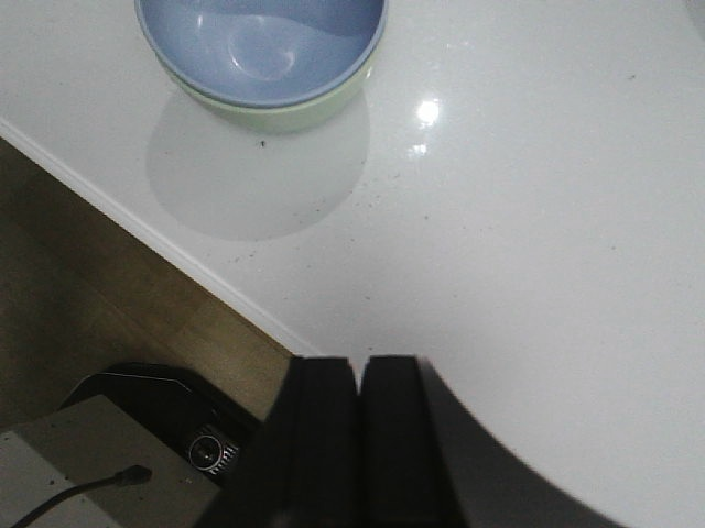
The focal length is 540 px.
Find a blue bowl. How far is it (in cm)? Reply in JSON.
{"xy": [250, 54], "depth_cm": 35.3}
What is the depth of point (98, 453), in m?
0.716
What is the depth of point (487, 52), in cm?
36.6
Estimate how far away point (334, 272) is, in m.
0.319
